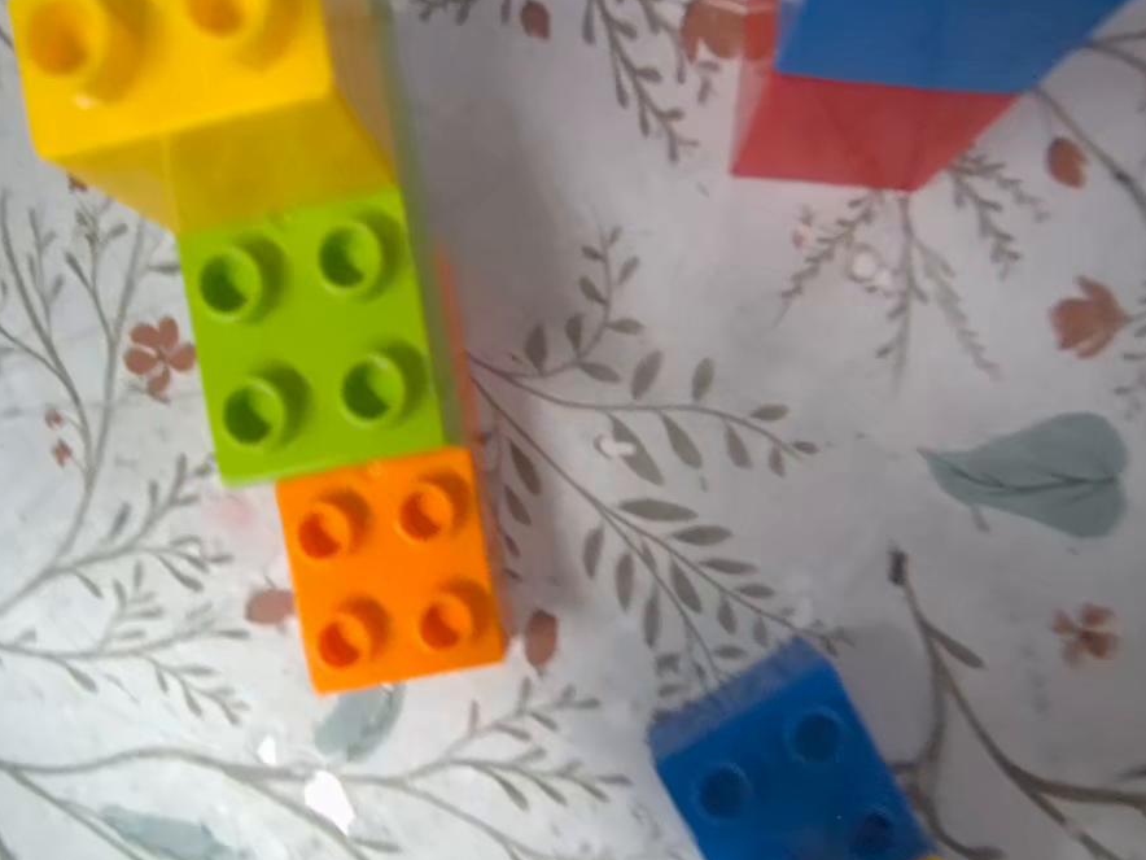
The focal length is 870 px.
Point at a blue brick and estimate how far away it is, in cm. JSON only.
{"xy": [791, 800], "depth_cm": 12.8}
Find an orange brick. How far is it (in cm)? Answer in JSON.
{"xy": [385, 525], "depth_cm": 13.6}
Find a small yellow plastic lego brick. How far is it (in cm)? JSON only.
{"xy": [195, 22], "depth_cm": 8.5}
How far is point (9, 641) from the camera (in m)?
0.16
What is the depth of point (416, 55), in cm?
15.1
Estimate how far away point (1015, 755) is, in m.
0.15
